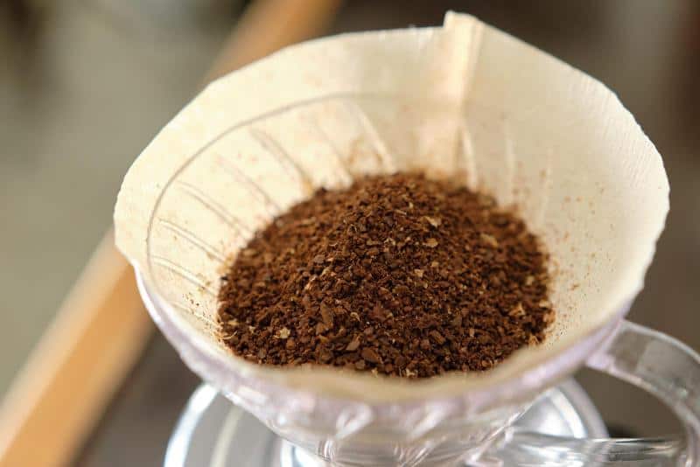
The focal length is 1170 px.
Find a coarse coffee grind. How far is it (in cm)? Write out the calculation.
Location: (389, 282)
Edges: (219, 295), (547, 274)
Size in the image = √((547 - 219)² + (295 - 274)²) = 329 px
True size ≈ 6.5 cm
Depth = focal length × true size / size in the image = 1170 × 6.5 / 329 = 23.1 cm
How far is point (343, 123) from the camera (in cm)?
26.8
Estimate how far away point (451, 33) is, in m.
0.262
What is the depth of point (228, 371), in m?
0.197
